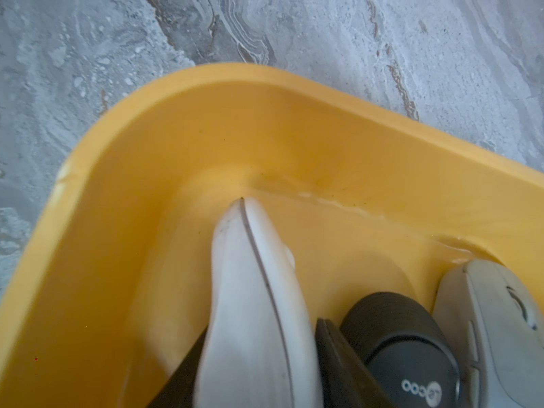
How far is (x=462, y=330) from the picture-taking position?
11.3 centimetres

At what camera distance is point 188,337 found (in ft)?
0.361

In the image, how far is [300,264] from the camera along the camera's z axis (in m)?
0.126

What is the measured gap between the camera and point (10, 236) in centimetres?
10.0

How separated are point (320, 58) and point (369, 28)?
0.049 m

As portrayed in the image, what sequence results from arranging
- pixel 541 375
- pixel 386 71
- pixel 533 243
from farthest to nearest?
pixel 386 71, pixel 533 243, pixel 541 375

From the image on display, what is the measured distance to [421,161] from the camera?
3.84 inches

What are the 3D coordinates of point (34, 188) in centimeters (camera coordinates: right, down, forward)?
(-10.9, -0.7, 10.4)

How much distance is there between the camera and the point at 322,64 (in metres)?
0.148

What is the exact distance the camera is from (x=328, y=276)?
12.8 centimetres

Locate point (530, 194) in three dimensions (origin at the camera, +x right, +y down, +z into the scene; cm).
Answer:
(11.6, -0.4, 10.2)

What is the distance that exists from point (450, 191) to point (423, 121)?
0.072 meters

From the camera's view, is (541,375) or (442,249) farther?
(442,249)

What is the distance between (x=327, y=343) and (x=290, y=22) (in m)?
0.170

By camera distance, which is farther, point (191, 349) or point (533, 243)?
point (533, 243)

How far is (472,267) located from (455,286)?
0.043 ft

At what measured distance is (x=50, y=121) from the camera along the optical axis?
11.0 centimetres
